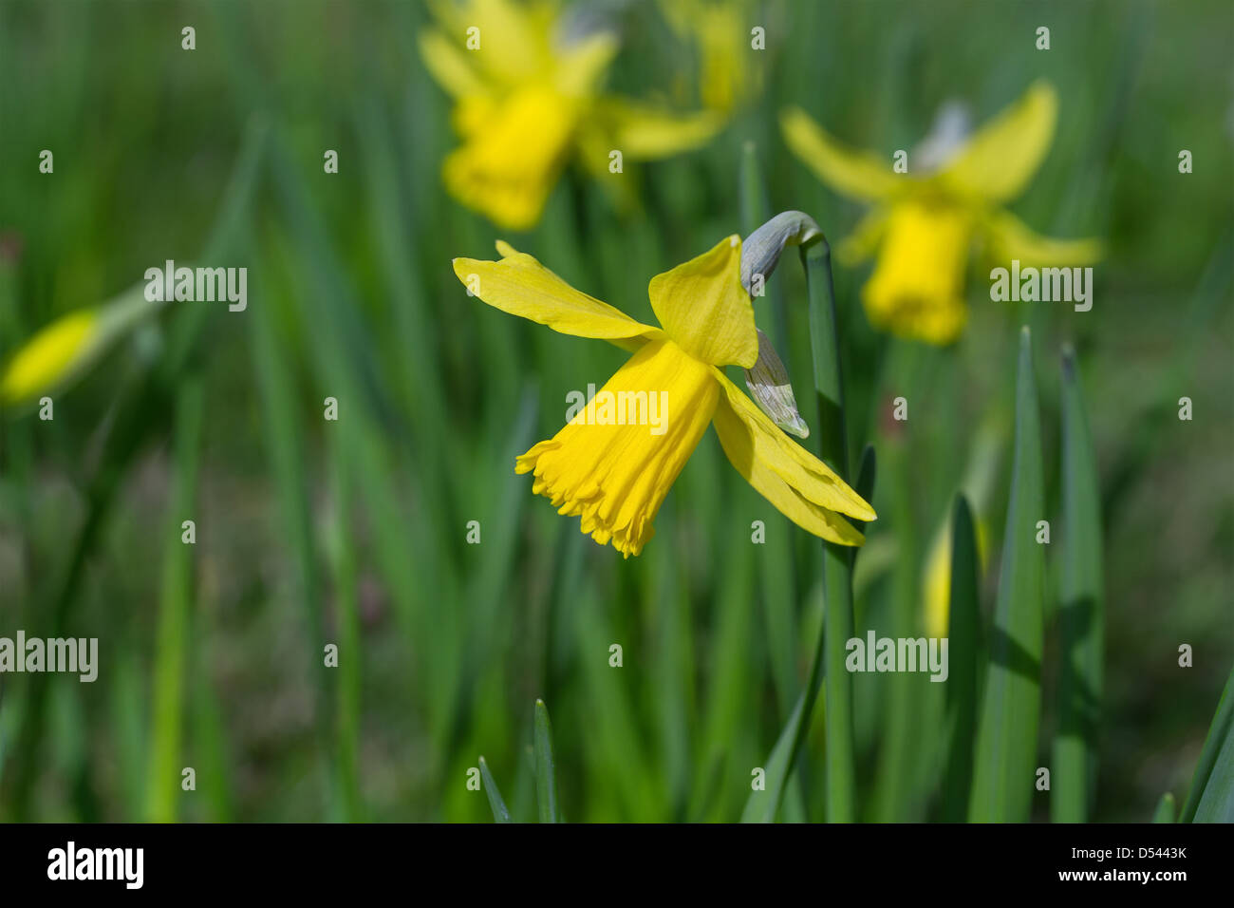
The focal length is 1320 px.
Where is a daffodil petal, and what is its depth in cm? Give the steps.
Position in the image: (548, 299)
Edges: (455, 259), (659, 336)
Size in pixels = √((659 - 455)² + (336 - 259)²) = 218 px
Real size ≈ 3.0 cm
Distance = focal length × real size / size in pixels = 1320 × 3.0 / 218 = 18.2 cm
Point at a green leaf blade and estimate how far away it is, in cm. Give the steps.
Position in the image: (1017, 628)
Edges: (1002, 821), (1028, 331)
Size in pixels = √((1028 - 1002)² + (821 - 331)²) = 491 px
Real size ≈ 8.0 cm
Distance = focal length × real size / size in pixels = 1320 × 8.0 / 491 = 21.5 cm
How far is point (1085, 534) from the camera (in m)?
0.226
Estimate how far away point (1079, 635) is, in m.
0.230
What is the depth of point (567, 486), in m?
0.195
